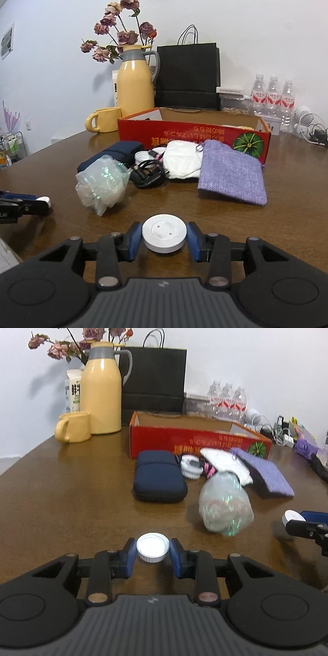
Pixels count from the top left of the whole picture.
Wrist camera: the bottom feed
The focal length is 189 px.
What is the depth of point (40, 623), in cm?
4.0
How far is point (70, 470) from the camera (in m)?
0.33
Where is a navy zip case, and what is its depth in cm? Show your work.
Location: (158, 481)
Edge pixels: (134, 475), (184, 477)
Span in pixels = sqrt((184 - 134)**2 + (477 - 475)**2) = 50 px
True span ~ 7.2 cm
Depth = focal length * true span / span in pixels = 189 * 7.2 / 50 = 27.2 cm
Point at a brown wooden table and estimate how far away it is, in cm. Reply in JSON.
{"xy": [53, 499], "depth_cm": 24.7}
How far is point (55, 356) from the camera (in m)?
0.43
